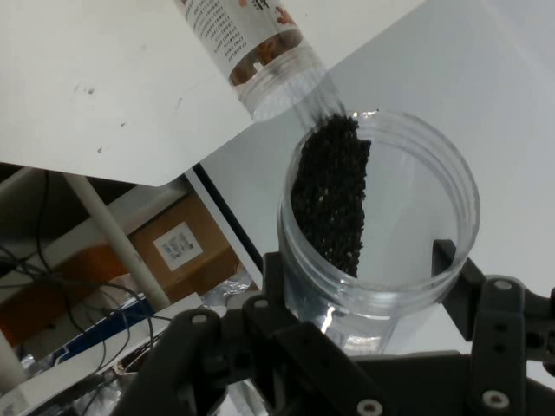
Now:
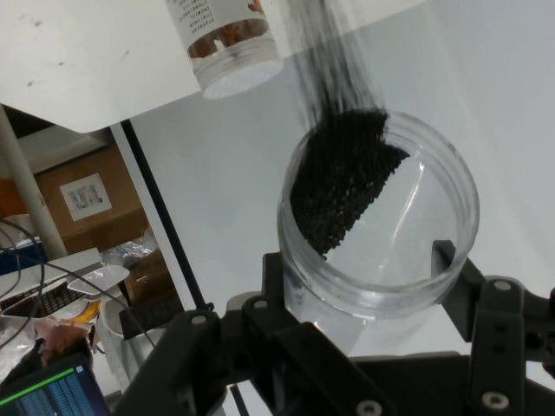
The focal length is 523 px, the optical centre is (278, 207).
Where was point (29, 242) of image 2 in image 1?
[135, 300]
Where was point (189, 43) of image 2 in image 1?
[228, 72]
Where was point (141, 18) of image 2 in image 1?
[185, 63]
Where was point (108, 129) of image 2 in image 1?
[184, 177]
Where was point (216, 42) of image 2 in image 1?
[255, 65]
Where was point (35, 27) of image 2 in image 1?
[90, 95]
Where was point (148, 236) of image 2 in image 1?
[242, 271]
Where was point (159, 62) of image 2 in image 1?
[212, 102]
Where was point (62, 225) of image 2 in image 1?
[162, 277]
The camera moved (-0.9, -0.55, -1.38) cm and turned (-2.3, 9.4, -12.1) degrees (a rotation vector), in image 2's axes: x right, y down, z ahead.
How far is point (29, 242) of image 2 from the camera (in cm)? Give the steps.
Match in image 1: (135, 300)
Lens distortion: small
Corrected for the turn = (135, 300) rotated by (2.3, -9.4, 12.1) degrees = (24, 241)
Parallax in x = 24 - 29 = -5 px, too small to triangulate
Estimated depth ≈ 118.3 cm
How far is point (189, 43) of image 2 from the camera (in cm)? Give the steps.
Match in image 1: (228, 72)
Lens distortion: small
Corrected for the turn = (228, 72) rotated by (2.3, -9.4, 12.1) degrees = (172, 29)
Parallax in x = 172 - 189 = -17 px
Pixels from centre = 172 - 278 = -106 px
Depth = (focal length * move right - pixels from centre * move ahead) / parallax = (523 * (-0.9) - (-106) * (-1.38)) / (-17) = (-470.7 - 146.28) / (-17) = -616.98 / (-17) = 36.3 cm
